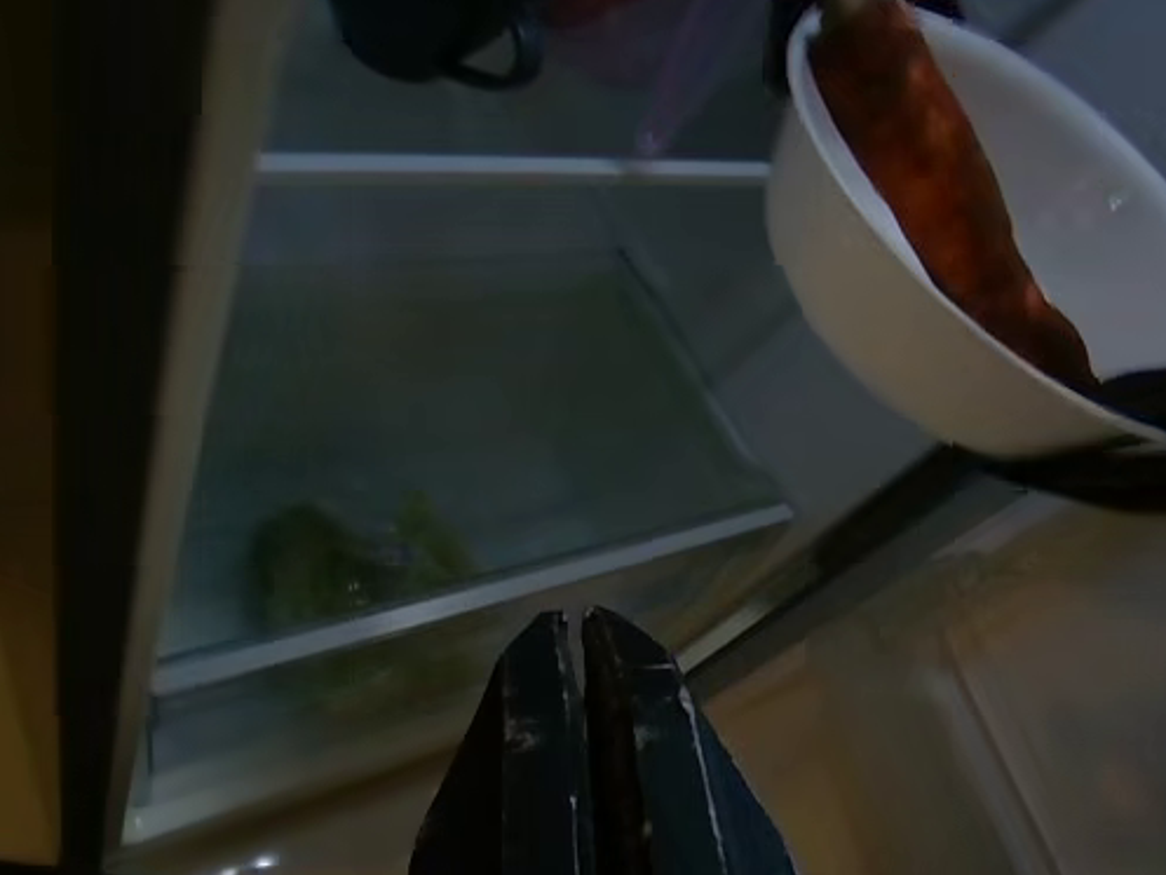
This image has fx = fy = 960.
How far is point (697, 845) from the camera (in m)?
0.07
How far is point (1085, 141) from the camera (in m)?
0.32
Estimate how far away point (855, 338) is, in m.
0.28
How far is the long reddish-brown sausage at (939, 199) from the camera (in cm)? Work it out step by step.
Actual span ≈ 2.9 cm
Endpoints: (898, 222), (991, 172)
Span in pixels = √((991 − 898)² + (222 − 172)²) = 106 px
Depth = focal length × actual span ÷ span in pixels = 960 × 2.9 ÷ 106 = 26.3 cm
